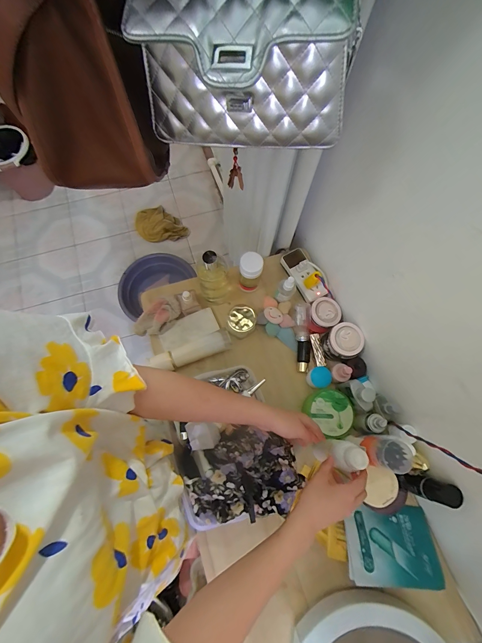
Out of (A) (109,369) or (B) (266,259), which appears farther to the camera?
(B) (266,259)

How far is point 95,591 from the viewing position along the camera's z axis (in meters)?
0.21

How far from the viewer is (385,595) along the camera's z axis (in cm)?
53.0

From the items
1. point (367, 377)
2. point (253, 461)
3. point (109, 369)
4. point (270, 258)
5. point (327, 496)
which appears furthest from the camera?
point (270, 258)

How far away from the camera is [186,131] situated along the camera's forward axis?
0.33 meters

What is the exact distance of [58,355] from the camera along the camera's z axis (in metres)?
0.25

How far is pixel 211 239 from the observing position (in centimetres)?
165.6

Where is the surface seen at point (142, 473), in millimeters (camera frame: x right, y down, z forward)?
(-131, 202, 375)

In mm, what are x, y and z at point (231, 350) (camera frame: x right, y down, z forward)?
(-24, 69, 667)

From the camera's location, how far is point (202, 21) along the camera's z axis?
0.769 ft

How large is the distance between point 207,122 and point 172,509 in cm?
52.7

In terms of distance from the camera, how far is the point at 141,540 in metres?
0.35

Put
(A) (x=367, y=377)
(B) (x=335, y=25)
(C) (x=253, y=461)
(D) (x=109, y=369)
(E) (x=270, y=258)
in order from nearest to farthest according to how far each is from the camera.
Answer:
(B) (x=335, y=25), (D) (x=109, y=369), (C) (x=253, y=461), (A) (x=367, y=377), (E) (x=270, y=258)

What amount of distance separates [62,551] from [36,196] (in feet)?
7.40

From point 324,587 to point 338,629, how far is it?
0.06 metres

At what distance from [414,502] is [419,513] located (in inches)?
0.74

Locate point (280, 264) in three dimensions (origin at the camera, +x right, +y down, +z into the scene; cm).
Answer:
(10.4, -14.9, 74.6)

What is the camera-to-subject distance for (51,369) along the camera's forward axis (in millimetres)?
241

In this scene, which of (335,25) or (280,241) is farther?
(280,241)

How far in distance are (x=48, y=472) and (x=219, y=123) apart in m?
0.36

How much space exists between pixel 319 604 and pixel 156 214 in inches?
67.85

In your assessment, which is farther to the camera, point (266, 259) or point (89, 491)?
point (266, 259)

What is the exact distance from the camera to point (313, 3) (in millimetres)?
223
